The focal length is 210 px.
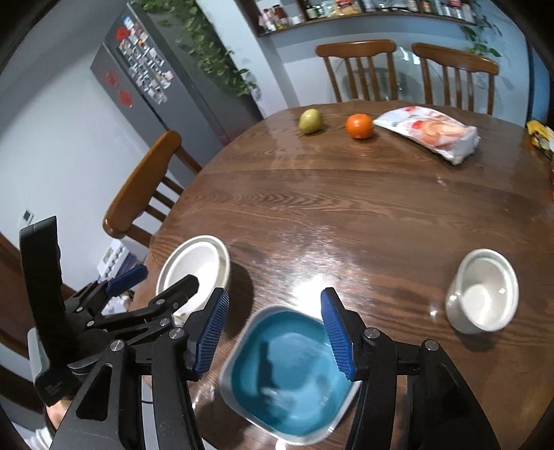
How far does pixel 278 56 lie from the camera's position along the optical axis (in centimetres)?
104.8

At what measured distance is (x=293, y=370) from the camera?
0.204 m

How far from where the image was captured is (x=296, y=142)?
1.562ft

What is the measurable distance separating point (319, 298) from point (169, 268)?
0.236 m

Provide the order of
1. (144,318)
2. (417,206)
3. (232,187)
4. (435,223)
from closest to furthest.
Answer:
(144,318), (435,223), (417,206), (232,187)

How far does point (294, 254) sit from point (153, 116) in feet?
4.898

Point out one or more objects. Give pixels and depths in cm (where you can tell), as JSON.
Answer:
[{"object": "plates", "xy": [197, 267], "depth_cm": 32.3}, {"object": "cup", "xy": [485, 294]}]

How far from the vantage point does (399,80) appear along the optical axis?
2.825ft

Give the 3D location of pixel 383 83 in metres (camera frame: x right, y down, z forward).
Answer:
(0.647, -0.913, 0.901)

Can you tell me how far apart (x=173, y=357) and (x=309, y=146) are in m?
0.470

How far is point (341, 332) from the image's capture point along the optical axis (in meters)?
0.083

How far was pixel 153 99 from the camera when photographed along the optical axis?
0.998 meters

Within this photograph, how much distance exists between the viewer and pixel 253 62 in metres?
1.008

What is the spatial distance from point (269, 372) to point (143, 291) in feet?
1.112

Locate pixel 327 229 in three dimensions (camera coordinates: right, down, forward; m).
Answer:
(0.077, -0.011, 0.308)

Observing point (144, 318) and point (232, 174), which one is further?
point (232, 174)

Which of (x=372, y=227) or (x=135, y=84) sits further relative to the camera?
(x=135, y=84)

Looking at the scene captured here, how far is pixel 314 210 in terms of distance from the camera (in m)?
0.336
